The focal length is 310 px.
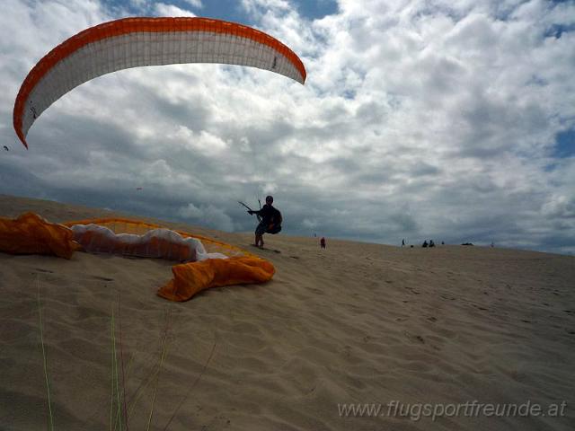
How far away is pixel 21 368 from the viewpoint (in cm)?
224

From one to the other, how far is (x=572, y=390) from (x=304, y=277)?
4252 mm

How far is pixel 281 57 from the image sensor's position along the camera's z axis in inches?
308

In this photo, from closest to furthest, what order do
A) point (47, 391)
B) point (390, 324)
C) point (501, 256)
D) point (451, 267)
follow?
point (47, 391)
point (390, 324)
point (451, 267)
point (501, 256)

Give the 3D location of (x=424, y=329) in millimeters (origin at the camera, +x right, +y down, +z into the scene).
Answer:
(1910, 1584, 4359)

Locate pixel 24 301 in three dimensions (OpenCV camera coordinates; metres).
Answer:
(-2.72, 0.89, 3.23)

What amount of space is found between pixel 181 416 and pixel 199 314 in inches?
64.2

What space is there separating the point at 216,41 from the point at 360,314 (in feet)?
21.2

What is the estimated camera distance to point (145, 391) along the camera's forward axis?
222cm

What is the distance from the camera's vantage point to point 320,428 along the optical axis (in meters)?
2.11

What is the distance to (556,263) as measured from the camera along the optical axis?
18797 mm

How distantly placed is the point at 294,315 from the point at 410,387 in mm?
1714

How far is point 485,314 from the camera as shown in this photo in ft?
18.2

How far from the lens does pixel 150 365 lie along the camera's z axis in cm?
253

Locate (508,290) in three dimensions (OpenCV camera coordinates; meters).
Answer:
(6.02, 2.05, 8.53)

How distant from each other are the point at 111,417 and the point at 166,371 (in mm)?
536

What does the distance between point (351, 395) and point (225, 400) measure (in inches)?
39.6

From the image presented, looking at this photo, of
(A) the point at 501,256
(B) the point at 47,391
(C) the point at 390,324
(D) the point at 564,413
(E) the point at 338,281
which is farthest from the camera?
(A) the point at 501,256

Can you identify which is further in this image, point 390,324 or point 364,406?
point 390,324

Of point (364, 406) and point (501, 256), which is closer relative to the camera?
point (364, 406)

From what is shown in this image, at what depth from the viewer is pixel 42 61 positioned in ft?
19.0

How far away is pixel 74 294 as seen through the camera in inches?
140

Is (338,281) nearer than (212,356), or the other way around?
(212,356)
